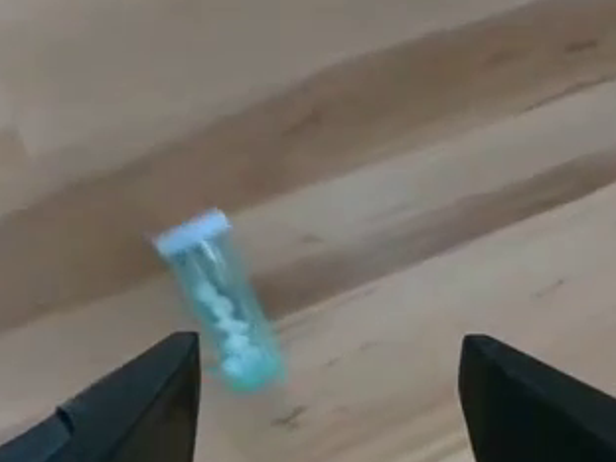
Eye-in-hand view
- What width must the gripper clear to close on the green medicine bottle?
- My estimate is 2.6 cm.
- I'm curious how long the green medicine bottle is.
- Looks like 7.2 cm.
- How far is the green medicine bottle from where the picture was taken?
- 25.0 cm from the camera.
